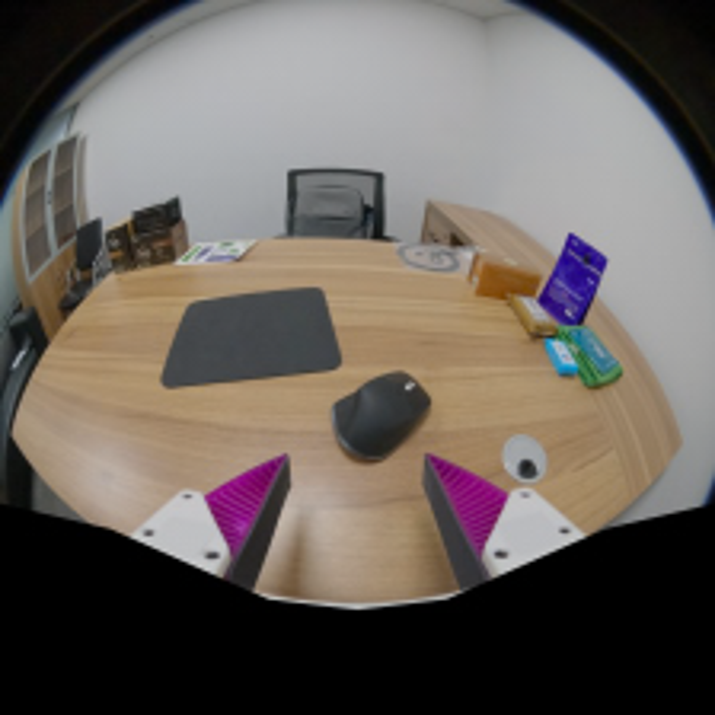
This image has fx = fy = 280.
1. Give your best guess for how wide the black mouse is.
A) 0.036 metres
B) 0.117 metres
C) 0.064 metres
C
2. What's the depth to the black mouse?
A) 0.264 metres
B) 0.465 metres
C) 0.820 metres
A
